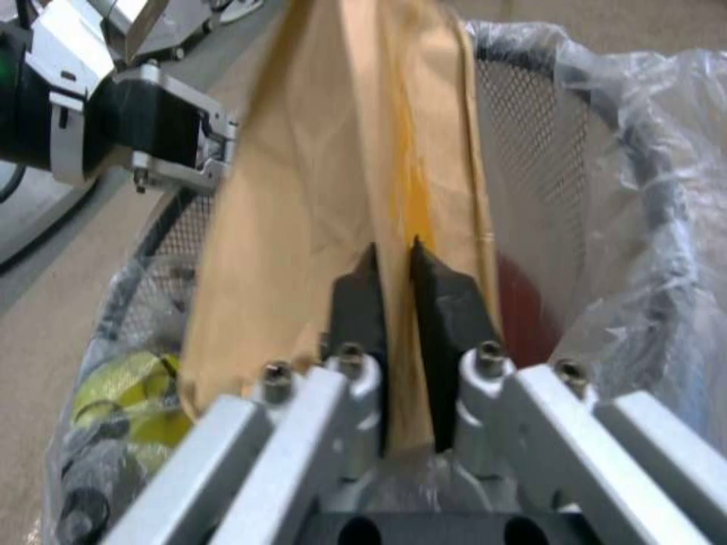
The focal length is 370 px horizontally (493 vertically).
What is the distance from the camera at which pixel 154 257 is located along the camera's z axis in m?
0.195

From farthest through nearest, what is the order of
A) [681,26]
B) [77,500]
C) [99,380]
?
[681,26], [99,380], [77,500]

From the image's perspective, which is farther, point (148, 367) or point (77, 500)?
point (148, 367)

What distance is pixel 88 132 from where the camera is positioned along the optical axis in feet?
0.560

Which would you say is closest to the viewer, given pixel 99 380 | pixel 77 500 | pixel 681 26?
pixel 77 500

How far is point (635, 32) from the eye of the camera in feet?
3.068

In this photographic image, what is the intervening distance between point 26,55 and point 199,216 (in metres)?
0.086

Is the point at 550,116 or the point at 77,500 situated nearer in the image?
the point at 77,500

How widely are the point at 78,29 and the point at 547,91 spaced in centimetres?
22.1

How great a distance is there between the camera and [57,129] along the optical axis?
16.7 cm

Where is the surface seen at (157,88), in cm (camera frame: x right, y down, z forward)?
(-9.5, -6.3, 16.9)

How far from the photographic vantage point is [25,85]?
6.39 inches

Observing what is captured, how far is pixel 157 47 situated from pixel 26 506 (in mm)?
1705

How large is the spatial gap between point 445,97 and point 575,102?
5.7cm

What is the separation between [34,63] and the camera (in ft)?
0.532

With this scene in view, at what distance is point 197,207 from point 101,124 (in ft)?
0.171

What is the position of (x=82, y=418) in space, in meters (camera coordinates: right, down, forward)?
(-0.108, 0.042, 0.140)

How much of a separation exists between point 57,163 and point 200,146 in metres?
0.064

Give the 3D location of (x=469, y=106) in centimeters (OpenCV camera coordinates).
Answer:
(4.6, -5.4, 16.0)

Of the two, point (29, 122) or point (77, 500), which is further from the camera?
point (29, 122)

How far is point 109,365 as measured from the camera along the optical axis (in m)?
0.156

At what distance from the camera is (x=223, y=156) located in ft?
0.633

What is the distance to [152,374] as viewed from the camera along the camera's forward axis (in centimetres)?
16.0
